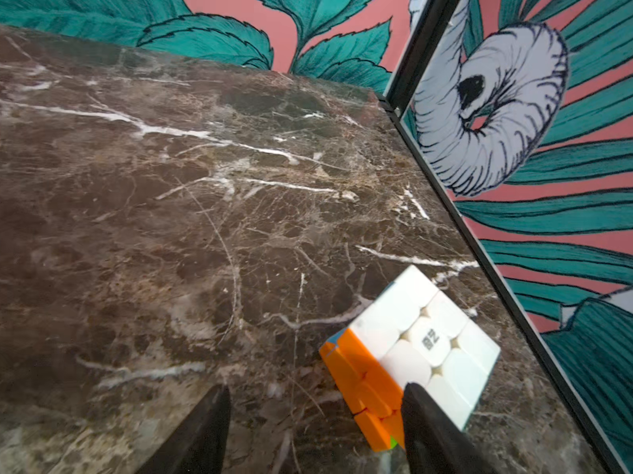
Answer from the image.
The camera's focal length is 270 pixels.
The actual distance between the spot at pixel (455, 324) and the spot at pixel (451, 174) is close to 30.7 cm.
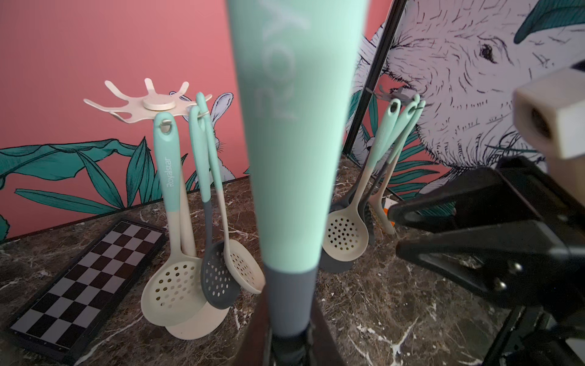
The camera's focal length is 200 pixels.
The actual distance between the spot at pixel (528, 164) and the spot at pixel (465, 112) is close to 63.4 cm.
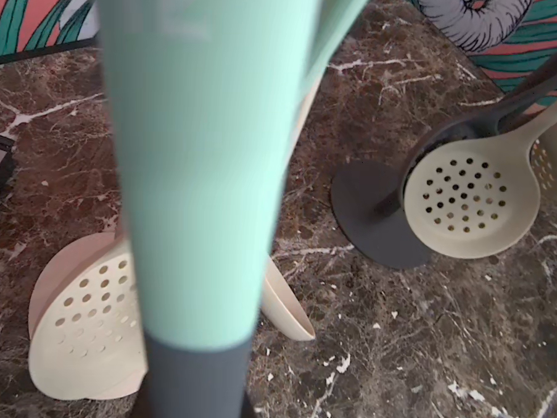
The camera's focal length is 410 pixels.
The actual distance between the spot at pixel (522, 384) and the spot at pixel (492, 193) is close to 22.0 cm.
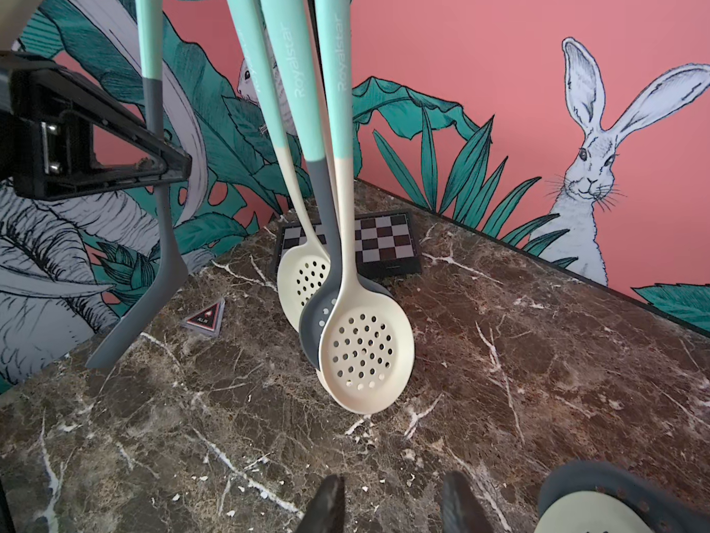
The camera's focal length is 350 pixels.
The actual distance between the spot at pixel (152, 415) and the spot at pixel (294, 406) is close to 18.7 cm.
